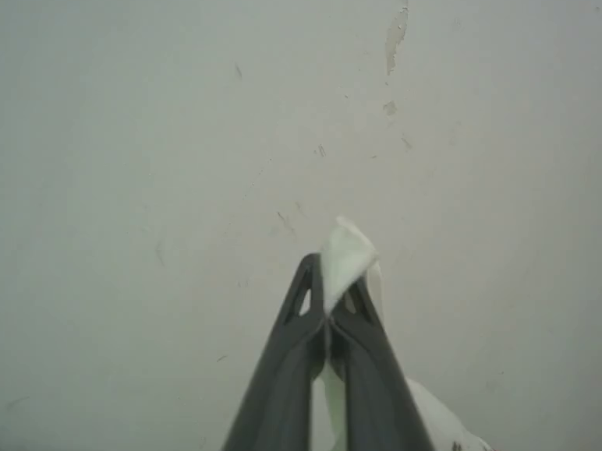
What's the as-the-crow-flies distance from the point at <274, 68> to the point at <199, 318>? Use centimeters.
30.0 cm
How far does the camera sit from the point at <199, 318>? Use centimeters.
47.3 cm
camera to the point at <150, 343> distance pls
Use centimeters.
47.0 cm
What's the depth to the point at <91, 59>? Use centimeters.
37.9 cm
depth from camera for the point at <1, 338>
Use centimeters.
43.8 cm
